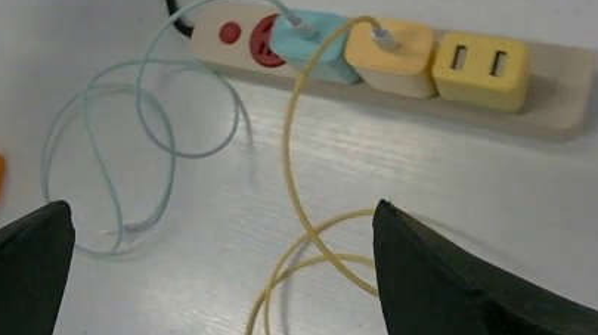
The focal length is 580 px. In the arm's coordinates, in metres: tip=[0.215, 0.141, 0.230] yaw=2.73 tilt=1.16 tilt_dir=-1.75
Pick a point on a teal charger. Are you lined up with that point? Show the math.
Teal charger: pixel (290, 45)
Going straight down, the gripper lands at: (415, 253)
Gap right in the image: about -0.043 m
Gap up in the image: about 0.110 m
Image right, in the arm's axes = (cos(yaw), sin(yaw)) = (cos(2.73), sin(2.73)) = (-0.916, 0.400)
Image up, in the arm's axes = (-sin(yaw), cos(yaw)) = (-0.400, -0.916)
Move = gap right * image right + gap up * image up = -0.043 * (-0.916, 0.400) + 0.110 * (-0.400, -0.916) = (-0.005, -0.118) m
Goal = tip + move = (0.215, 0.141) + (-0.005, -0.118) = (0.210, 0.023) m
Length of the move = sqrt((-0.005)^2 + (-0.118)^2) = 0.118 m
Lined up (within 0.02 m)? 0.118 >= 0.02, so no
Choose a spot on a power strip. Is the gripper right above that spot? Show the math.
Power strip: pixel (234, 30)
Going straight down, the gripper lands at: (415, 253)
Gap right in the image: about -0.105 m
Gap up in the image: about 0.151 m
Image right, in the arm's axes = (cos(yaw), sin(yaw)) = (cos(2.73), sin(2.73)) = (-0.916, 0.400)
Image up, in the arm's axes = (-sin(yaw), cos(yaw)) = (-0.400, -0.916)
Move = gap right * image right + gap up * image up = -0.105 * (-0.916, 0.400) + 0.151 * (-0.400, -0.916) = (0.036, -0.180) m
Goal = tip + move = (0.215, 0.141) + (0.036, -0.180) = (0.251, -0.039) m
Length of the move = sqrt(0.036^2 + (-0.180)^2) = 0.184 m
Lined up (within 0.02 m)? 0.184 >= 0.02, so no
